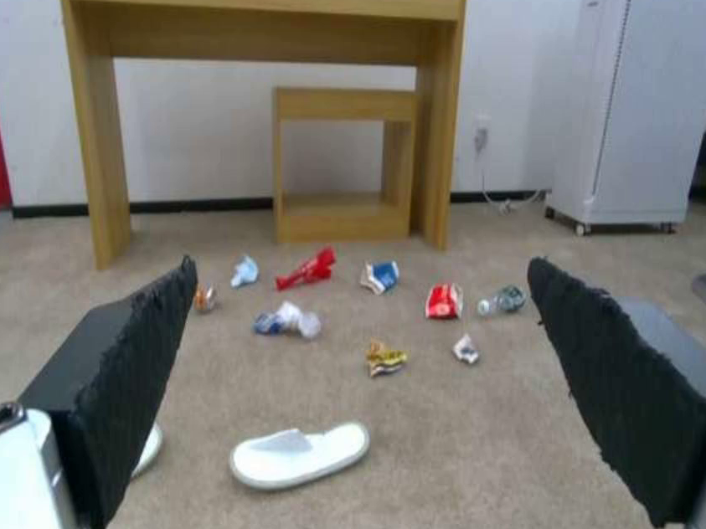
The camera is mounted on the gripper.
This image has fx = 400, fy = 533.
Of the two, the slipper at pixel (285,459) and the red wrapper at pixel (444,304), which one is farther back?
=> The red wrapper.
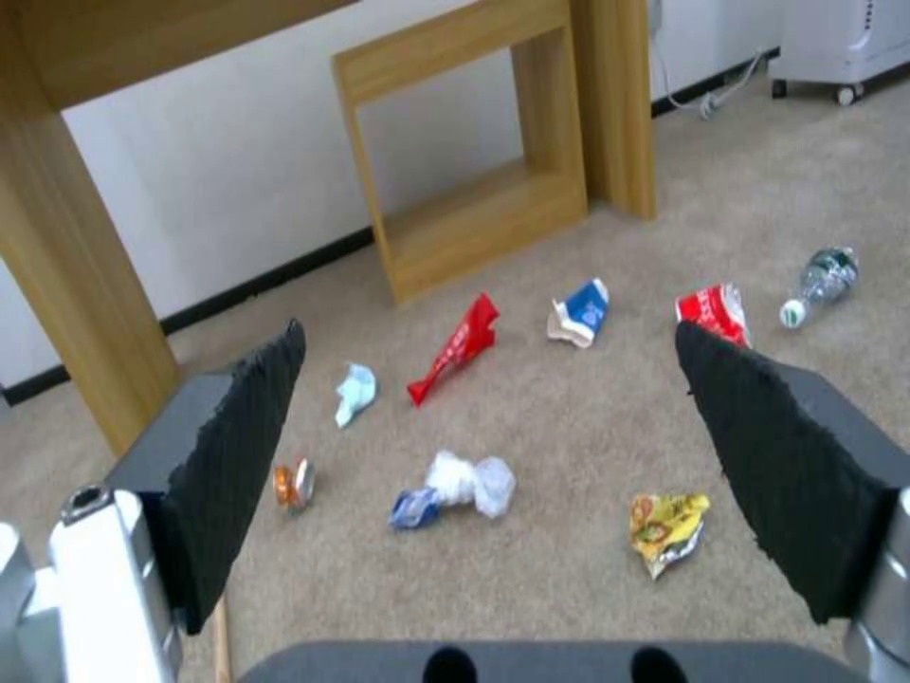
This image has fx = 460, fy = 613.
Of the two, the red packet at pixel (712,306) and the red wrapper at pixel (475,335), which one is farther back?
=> The red wrapper.
